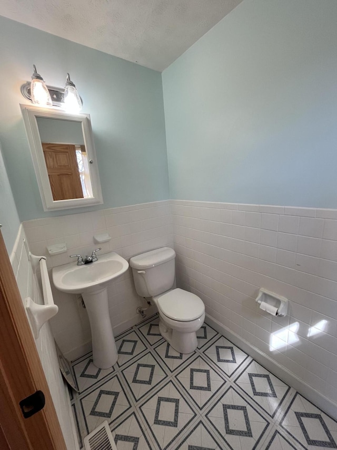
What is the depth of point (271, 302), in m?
1.17
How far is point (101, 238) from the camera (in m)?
1.49
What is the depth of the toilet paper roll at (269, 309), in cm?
113.9
